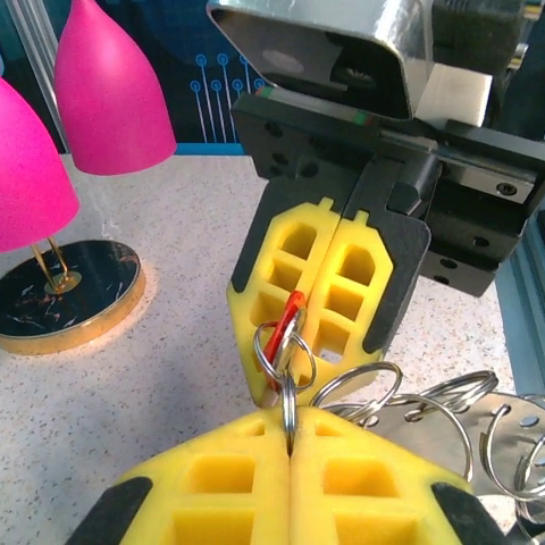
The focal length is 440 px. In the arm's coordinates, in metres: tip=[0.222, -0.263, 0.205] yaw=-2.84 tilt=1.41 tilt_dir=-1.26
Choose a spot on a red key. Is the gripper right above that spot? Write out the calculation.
Red key: at (290, 316)
Where the gripper would land: below the picture
Gap right in the picture: about 0.000 m
Gap up in the picture: about 0.036 m
Picture right, in the arm's axes = (cos(yaw), sin(yaw)) = (cos(-2.84), sin(-2.84)) = (-0.955, -0.297)
Picture up, in the arm's axes = (-sin(yaw), cos(yaw)) = (0.297, -0.955)
Move = gap right * picture right + gap up * picture up = 0.000 * (-0.955, -0.297) + 0.036 * (0.297, -0.955) = (0.011, -0.034) m
Goal = tip + move = (0.222, -0.263) + (0.011, -0.034) = (0.233, -0.297) m
Distance to move = sqrt(0.011^2 + (-0.034)^2) = 0.036 m
Lined up (within 0.02 m)? 0.036 >= 0.02, so no
